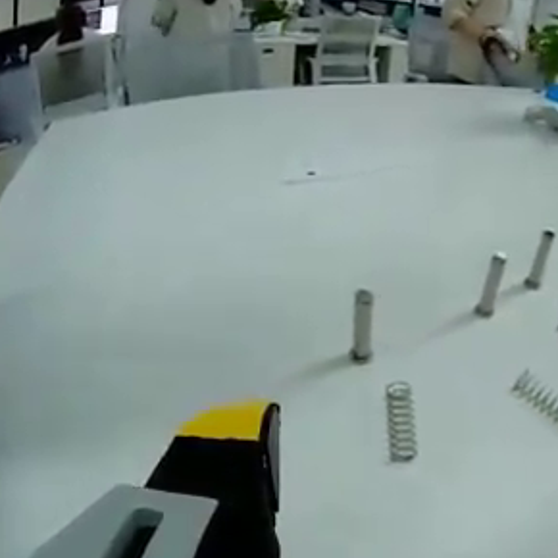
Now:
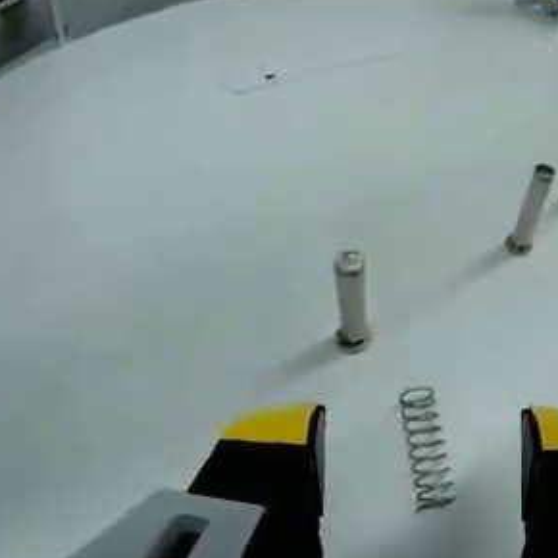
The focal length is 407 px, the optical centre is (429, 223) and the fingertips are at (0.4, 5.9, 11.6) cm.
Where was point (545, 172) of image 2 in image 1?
[499, 261]
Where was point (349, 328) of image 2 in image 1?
[359, 346]
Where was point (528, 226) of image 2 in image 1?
[490, 298]
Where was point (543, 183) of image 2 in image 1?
[499, 269]
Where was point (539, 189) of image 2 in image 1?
[497, 273]
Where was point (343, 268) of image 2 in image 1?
[361, 298]
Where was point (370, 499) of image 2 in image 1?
[358, 452]
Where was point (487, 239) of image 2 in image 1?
[461, 305]
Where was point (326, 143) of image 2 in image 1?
[351, 229]
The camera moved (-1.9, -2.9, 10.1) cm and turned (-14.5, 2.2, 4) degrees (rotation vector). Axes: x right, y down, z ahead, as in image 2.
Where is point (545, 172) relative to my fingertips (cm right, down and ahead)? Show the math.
Same point in image 1: (499, 261)
Lens distortion: small
With the camera's turn undone = (499, 261) rotated by (14.5, -2.2, -4) degrees = (482, 153)
Parallax in x = 482 - 545 = -63 px
Pixels from centre = 482 - 429 = 53 px
Depth = (focal length × move right - pixels from centre × move ahead) / parallax = (407 × (-1.9) - 53 × 10.1) / (-63) = (-773.3 - 535.3) / (-63) = -1308.6 / (-63) = 20.8 cm
Right of the camera ≈ 6.1 cm
Down from the camera ≈ -2.7 cm
From the fingertips = (right, down, depth) - fingertips = (6.1, -2.7, 20.8) - (0.4, 5.9, 11.6) = (5.7, -8.6, 9.2) cm
Between the fingers? no
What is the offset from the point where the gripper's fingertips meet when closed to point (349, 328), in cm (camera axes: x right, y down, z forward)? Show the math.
Same point in image 1: (359, 346)
Lens distortion: small
With the camera's turn undone = (359, 346) rotated by (14.5, -2.2, -4) degrees = (351, 245)
Parallax in y = 245 - 328 = -83 px
Pixels from centre = 245 - 223 = 22 px
Depth = (focal length × move down - pixels from centre × move ahead) / parallax = (407 × (-2.9) - 22 × 10.1) / (-83) = (-1180.3 - 222.2) / (-83) = -1402.5 / (-83) = 16.9 cm
Right of the camera ≈ -3.5 cm
Down from the camera ≈ 4.5 cm
From the fingertips = (right, down, depth) - fingertips = (-3.5, 4.5, 16.9) - (0.4, 5.9, 11.6) = (-3.9, -1.4, 5.3) cm
Between the fingers? no
